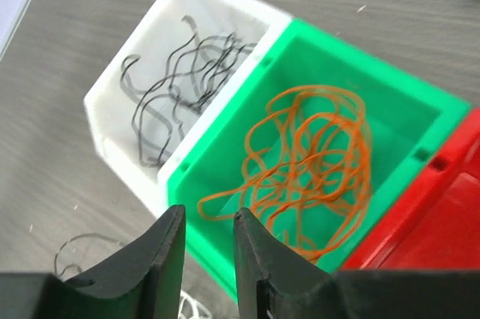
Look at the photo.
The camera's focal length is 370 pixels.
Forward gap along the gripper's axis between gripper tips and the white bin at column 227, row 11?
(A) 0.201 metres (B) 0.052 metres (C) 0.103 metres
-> (A)
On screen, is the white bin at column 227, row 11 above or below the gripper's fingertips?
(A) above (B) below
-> (A)
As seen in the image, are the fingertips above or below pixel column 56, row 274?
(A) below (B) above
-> (B)
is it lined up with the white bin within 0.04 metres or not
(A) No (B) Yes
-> (B)
